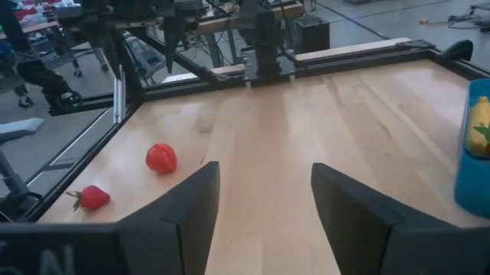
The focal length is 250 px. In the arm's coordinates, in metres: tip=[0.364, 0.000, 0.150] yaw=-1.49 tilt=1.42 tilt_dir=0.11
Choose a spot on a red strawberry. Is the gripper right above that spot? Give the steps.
Red strawberry: at (93, 198)
Going straight down, the gripper lands: below the picture
Error right in the picture ~ -0.253 m
Error up in the picture ~ 0.173 m
Picture right, in the arm's axes = (cos(yaw), sin(yaw)) = (cos(-1.49), sin(-1.49)) = (0.081, -0.997)
Picture up, in the arm's axes = (-sin(yaw), cos(yaw)) = (0.997, 0.081)
Move = error right * picture right + error up * picture up = -0.253 * (0.081, -0.997) + 0.173 * (0.997, 0.081) = (0.152, 0.266) m
Goal = tip + move = (0.364, 0.000) + (0.152, 0.266) = (0.516, 0.266) m
Length of the move = sqrt(0.152**2 + 0.266**2) = 0.306 m
Lined up (within 0.02 m)? 0.306 >= 0.02, so no
